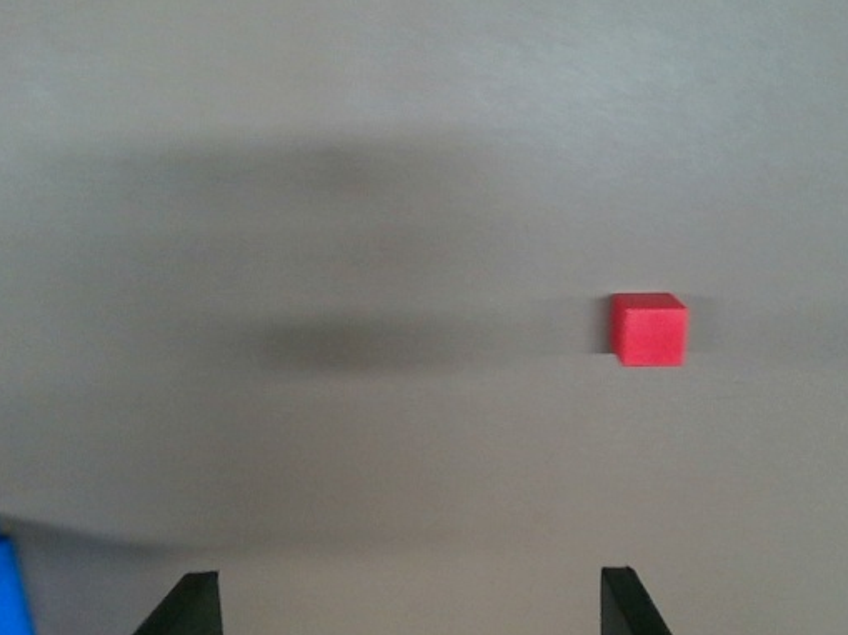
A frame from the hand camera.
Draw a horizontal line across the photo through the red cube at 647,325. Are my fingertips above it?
no
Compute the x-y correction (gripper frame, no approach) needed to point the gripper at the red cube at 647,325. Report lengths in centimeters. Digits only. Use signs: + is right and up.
[12.3, 4.7]
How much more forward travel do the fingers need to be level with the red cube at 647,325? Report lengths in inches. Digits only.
8.2
